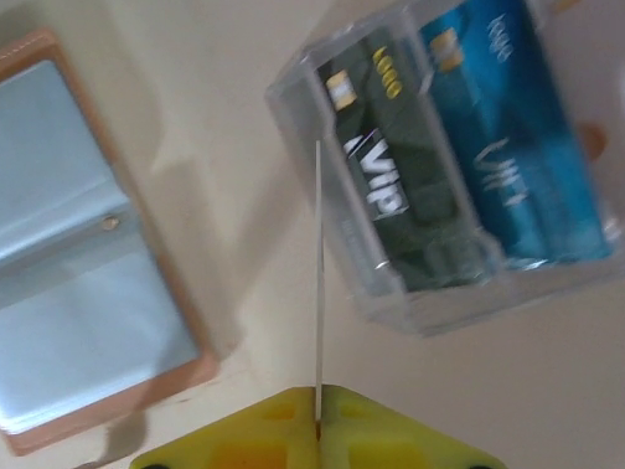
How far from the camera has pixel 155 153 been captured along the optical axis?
20.1cm

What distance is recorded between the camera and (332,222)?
19.9 cm

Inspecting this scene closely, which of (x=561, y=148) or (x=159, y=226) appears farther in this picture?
(x=159, y=226)

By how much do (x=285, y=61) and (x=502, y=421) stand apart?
0.179m

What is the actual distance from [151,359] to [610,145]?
0.186 metres

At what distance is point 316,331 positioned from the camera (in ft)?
0.688

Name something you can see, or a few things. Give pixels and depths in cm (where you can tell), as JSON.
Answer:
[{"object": "holder", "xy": [53, 251], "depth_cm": 20.0}, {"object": "thin credit card", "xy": [318, 276], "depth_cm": 20.6}, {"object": "clear box", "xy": [475, 276]}]

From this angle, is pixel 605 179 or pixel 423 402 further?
pixel 423 402

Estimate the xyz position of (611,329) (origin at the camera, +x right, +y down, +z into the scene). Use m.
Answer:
(0.127, 0.040, 0.206)

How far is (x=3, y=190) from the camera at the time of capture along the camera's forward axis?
7.69 inches

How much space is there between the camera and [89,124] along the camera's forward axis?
0.645 feet

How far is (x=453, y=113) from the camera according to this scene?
160 millimetres

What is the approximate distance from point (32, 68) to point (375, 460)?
197 millimetres

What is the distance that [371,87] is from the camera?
160mm

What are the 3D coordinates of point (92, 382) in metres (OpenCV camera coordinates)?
(-0.094, 0.063, 0.206)

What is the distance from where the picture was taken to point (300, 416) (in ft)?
0.255

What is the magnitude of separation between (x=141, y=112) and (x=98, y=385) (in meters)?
0.117

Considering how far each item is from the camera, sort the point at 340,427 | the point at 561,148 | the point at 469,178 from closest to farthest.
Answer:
the point at 340,427 < the point at 561,148 < the point at 469,178
